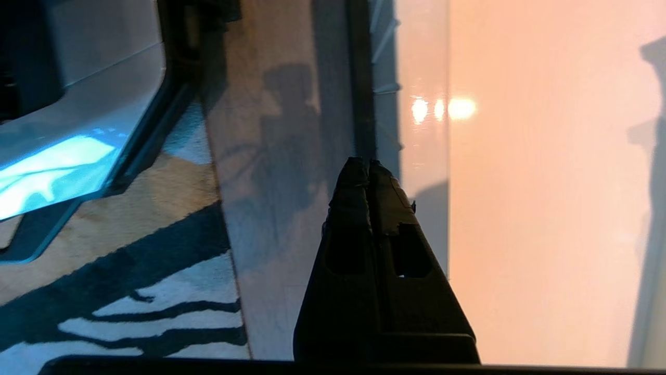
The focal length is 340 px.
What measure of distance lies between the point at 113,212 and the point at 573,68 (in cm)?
65.1

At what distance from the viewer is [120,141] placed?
0.305 meters

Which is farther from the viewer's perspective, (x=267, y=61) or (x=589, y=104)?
(x=267, y=61)

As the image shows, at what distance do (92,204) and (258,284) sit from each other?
31.5cm

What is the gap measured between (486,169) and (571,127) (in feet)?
0.201

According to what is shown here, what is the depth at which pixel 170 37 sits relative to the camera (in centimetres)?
28.1

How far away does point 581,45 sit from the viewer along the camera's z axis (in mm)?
207

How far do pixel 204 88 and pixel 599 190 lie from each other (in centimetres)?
50.8

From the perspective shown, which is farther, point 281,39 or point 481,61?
point 281,39

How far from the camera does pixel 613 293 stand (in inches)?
10.01

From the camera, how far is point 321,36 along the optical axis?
0.490 metres

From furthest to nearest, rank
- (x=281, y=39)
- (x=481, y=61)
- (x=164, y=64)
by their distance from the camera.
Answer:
(x=281, y=39), (x=164, y=64), (x=481, y=61)

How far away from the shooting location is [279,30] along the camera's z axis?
1.610 ft

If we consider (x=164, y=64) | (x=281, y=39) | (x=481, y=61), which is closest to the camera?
(x=481, y=61)

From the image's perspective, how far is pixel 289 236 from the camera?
1.897 ft

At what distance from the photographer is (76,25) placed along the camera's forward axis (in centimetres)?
27.9

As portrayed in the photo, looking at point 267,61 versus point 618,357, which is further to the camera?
point 267,61

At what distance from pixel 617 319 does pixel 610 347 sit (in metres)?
0.027

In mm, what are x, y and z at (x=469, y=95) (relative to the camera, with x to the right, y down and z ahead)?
(88, -61, 216)

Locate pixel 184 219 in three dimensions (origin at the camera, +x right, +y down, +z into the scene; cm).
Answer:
(-25.6, 5.3, 57.0)

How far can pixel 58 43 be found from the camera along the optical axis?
28.5 cm

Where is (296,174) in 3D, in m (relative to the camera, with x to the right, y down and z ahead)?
(-0.062, -0.023, 0.549)

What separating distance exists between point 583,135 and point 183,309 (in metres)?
0.646
